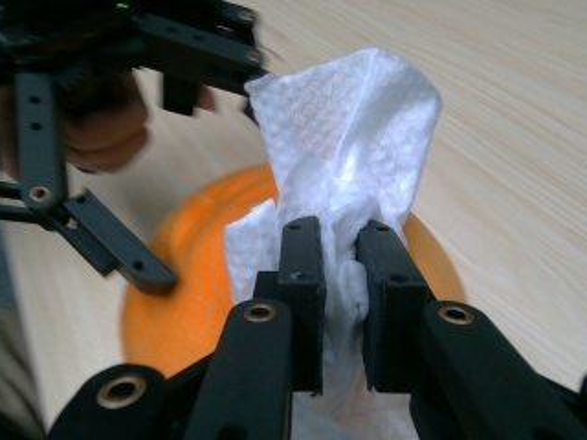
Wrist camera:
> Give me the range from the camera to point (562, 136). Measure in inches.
Estimated at 10.8 in.
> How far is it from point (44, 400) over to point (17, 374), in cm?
13.2 cm or so.
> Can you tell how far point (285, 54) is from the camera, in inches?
Roughly 14.9 in from the viewpoint.
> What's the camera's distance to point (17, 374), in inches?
11.7 in, roughly.
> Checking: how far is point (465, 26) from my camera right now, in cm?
37.6 cm from the camera.
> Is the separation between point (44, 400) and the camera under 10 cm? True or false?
False.
